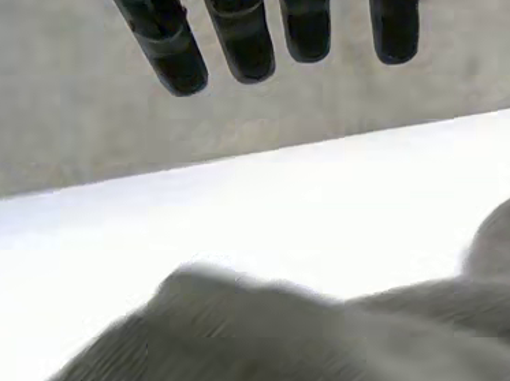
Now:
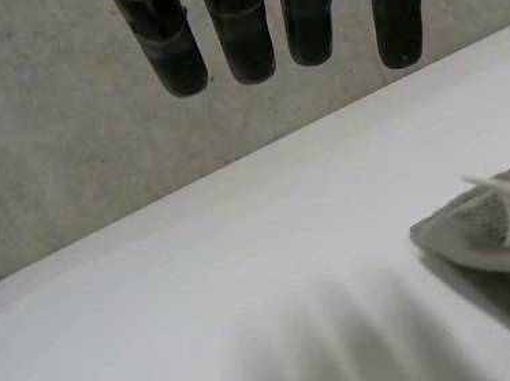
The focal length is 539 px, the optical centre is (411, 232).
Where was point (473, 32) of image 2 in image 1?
[432, 111]
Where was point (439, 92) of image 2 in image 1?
[388, 162]
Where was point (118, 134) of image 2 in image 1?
[42, 108]
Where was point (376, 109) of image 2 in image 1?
[323, 161]
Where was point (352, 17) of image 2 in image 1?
[322, 64]
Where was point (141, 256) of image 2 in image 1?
[31, 248]
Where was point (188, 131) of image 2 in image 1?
[121, 126]
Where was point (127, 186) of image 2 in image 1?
[34, 164]
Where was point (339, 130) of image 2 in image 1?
[281, 171]
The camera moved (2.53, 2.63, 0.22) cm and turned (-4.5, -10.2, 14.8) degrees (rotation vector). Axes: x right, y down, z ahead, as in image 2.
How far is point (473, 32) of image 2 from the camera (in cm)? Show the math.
Same point in image 1: (432, 111)
Lens distortion: small
Corrected for the turn = (432, 111) rotated by (4.5, 10.2, -14.8) degrees = (491, 49)
Disparity in x = 491 - 473 = 18 px
Pixels from centre = 491 - 411 = 80 px
Depth = (focal length * move right - pixels from centre * move ahead) / disparity = (539 * 2.53 - 80 * 0.22) / 18 = (1363.67 - 17.6) / 18 = 1346.07 / 18 = 74.8 cm
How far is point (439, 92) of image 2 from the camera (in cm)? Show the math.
Same point in image 1: (388, 162)
Lens distortion: small
Corrected for the turn = (388, 162) rotated by (4.5, 10.2, -14.8) degrees = (461, 114)
Disparity in x = 461 - 439 = 22 px
Pixels from centre = 461 - 411 = 50 px
Depth = (focal length * move right - pixels from centre * move ahead) / disparity = (539 * 2.53 - 50 * 0.22) / 22 = (1363.67 - 11) / 22 = 1352.67 / 22 = 61.5 cm
